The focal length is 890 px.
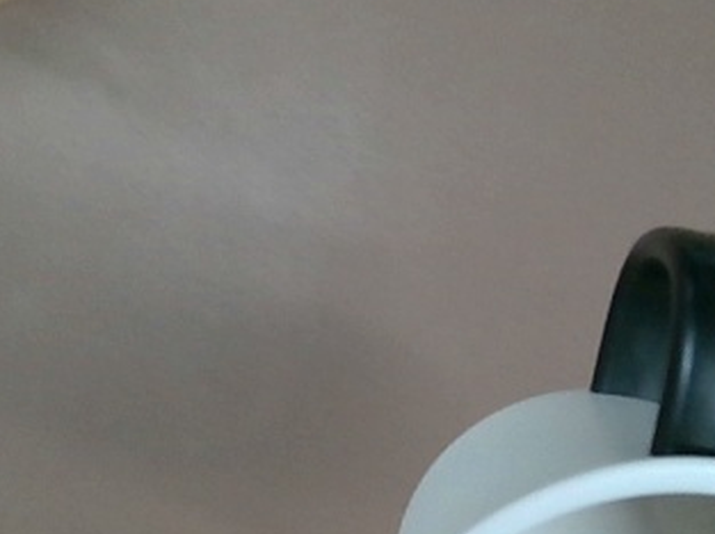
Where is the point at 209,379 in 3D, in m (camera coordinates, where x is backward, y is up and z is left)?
(-0.436, -0.056, 0.072)

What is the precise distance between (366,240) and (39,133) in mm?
174

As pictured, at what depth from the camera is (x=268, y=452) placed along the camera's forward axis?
427mm

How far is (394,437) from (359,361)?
1.55 inches

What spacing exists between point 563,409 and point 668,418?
0.03 metres

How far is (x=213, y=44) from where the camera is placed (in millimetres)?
447

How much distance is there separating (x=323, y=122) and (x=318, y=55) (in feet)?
0.10

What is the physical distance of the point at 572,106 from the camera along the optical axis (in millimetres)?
410

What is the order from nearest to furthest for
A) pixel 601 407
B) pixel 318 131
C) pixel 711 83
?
pixel 601 407
pixel 711 83
pixel 318 131

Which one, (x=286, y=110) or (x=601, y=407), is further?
(x=286, y=110)

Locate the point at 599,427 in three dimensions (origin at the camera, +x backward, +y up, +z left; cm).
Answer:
(-13.6, -2.5, -3.8)

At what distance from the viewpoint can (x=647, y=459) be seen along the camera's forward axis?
0.366 ft

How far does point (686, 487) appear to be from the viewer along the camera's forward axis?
0.362 feet

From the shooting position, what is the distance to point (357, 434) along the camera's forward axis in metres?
0.42

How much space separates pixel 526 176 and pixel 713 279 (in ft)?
0.96

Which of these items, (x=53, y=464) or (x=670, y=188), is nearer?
(x=670, y=188)

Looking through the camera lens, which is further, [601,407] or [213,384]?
[213,384]

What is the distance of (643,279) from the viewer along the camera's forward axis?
0.15m

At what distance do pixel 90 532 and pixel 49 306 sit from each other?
0.378 ft

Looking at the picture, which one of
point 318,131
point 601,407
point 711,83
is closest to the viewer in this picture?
point 601,407

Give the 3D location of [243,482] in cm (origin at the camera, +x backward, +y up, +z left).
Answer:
(-42.9, -10.6, 5.6)

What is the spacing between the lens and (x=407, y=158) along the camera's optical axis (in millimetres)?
424

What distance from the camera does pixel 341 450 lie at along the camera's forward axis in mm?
420
